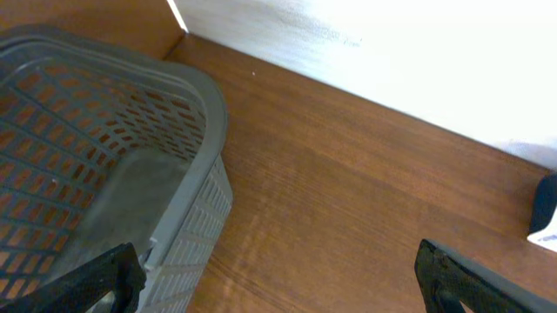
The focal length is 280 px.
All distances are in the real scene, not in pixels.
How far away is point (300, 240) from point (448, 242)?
245mm

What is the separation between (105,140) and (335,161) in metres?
0.408

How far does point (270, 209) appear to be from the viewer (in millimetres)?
505

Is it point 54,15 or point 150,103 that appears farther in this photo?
point 54,15

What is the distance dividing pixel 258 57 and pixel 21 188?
480mm

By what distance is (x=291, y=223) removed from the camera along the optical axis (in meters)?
0.493

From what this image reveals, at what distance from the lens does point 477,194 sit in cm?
48.9

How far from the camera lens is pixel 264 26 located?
1.784 ft

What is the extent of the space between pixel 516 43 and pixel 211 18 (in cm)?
53.5

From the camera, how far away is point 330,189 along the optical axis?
1.678ft

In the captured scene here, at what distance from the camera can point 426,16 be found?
37.3cm

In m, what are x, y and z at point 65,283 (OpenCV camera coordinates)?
(-0.053, 0.031, 0.069)

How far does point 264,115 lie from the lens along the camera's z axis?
58.1 centimetres

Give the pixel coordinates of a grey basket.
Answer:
(196, 122)

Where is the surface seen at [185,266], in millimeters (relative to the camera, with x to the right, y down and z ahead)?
(-115, 134, 345)

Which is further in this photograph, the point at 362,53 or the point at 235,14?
the point at 235,14

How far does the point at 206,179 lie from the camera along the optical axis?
234 mm

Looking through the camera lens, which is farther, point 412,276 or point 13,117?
point 412,276
